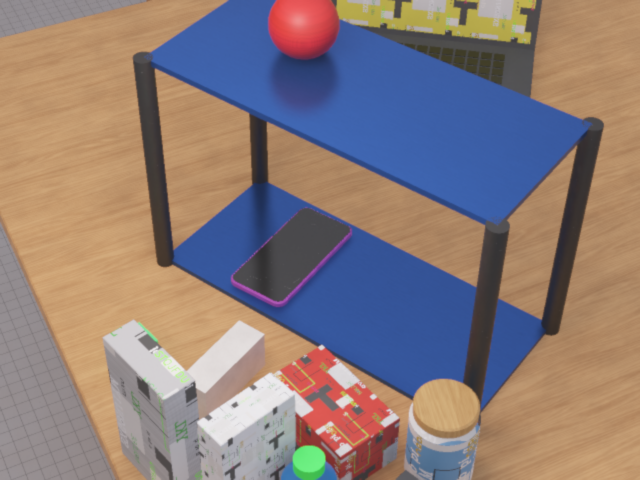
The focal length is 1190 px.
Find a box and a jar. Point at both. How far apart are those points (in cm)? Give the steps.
Box: at (153, 406), depth: about 109.3 cm
Jar: at (443, 431), depth: about 113.1 cm
Difference across the image: about 27.2 cm
Depth difference = 113.1 - 109.3 = 3.8 cm
Total distance = sqrt(difference across the image^2 + depth difference^2) = sqrt(27.2^2 + 3.8^2) = 27.5 cm
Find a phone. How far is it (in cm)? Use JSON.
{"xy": [291, 257], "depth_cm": 143.3}
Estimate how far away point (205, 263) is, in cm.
143.6
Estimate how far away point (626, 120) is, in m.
1.661
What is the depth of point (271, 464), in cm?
112.5
